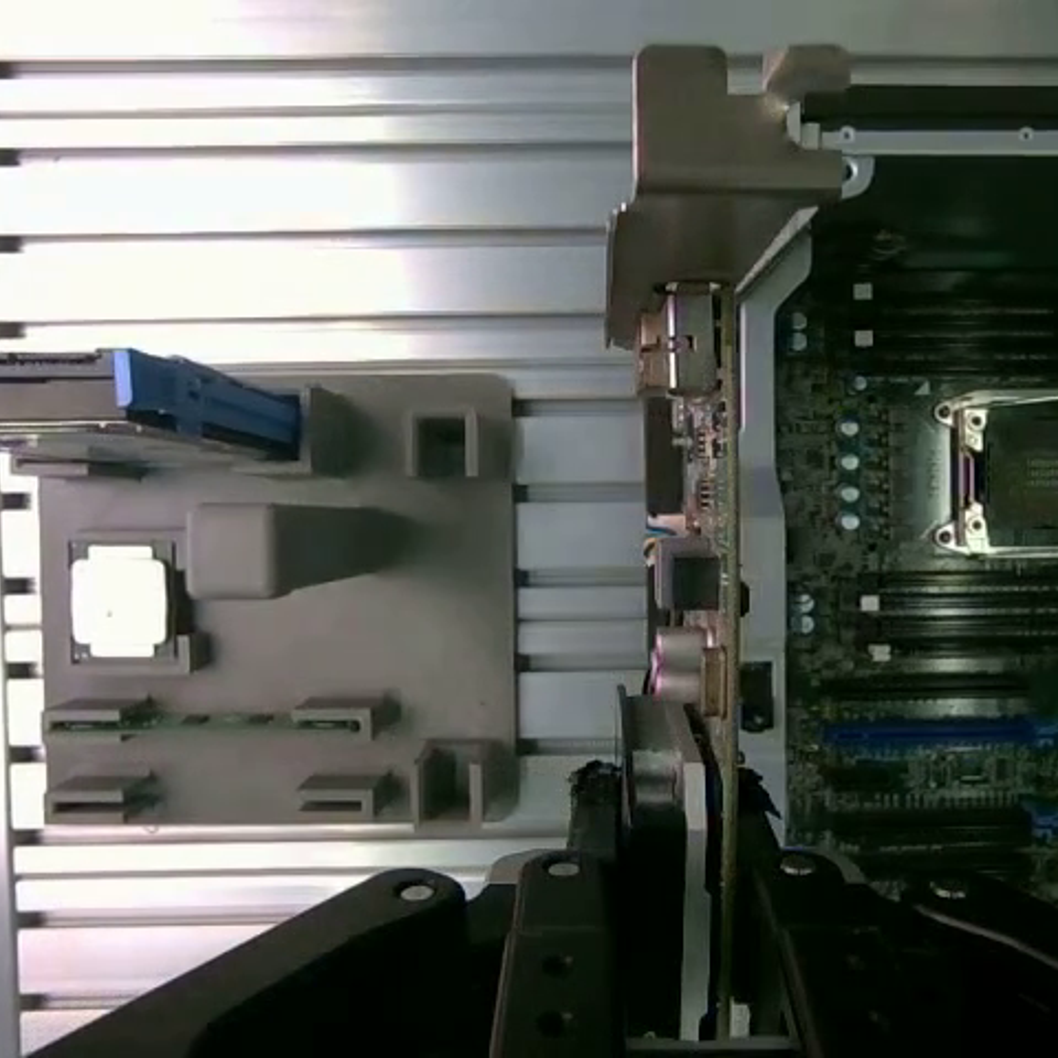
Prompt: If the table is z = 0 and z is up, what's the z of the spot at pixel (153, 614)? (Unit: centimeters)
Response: 2.3 centimetres

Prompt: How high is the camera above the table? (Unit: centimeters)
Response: 40.3 centimetres

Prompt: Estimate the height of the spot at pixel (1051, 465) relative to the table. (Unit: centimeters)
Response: 1.5 centimetres

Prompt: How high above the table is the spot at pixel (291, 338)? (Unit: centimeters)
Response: 0.0 centimetres

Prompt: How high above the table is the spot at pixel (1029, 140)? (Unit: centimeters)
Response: 16.4 centimetres

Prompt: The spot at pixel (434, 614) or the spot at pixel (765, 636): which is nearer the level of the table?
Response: the spot at pixel (434, 614)

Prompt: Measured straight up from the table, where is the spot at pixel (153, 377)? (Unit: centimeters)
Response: 15.7 centimetres

